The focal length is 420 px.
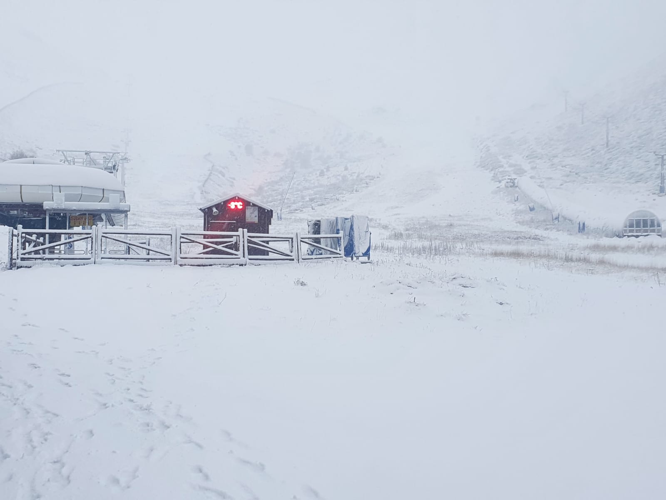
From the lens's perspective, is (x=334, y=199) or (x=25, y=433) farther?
(x=334, y=199)

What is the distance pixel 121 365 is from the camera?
230 inches

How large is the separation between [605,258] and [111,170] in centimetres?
3816

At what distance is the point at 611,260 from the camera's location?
19641 mm

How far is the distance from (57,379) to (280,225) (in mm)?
34475

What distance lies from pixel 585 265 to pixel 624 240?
18712 mm

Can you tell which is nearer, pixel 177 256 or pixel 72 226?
pixel 177 256

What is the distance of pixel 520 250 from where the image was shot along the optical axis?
24.5 metres

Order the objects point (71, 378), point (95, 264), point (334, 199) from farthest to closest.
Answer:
point (334, 199) > point (95, 264) > point (71, 378)

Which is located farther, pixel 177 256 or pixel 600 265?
pixel 600 265

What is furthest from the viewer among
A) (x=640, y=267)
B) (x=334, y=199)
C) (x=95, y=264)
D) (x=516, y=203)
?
(x=334, y=199)

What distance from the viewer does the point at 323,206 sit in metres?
63.4

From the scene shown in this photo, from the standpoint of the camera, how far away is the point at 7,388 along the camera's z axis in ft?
15.8

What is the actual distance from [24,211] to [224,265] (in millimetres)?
11390

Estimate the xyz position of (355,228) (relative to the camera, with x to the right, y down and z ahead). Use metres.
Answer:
(0.93, -0.91, 17.48)

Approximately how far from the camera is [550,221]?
44.7 meters

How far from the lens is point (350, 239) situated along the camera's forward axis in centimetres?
1761

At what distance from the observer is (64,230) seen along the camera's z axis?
1336 centimetres

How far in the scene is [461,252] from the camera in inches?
861

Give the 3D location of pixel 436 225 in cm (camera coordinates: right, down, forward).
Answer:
(1052, -249, 4266)

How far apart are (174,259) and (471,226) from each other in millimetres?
34669

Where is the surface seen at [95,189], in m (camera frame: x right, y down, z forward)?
(-11.29, -2.87, 19.91)

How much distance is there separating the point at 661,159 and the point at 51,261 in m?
65.8
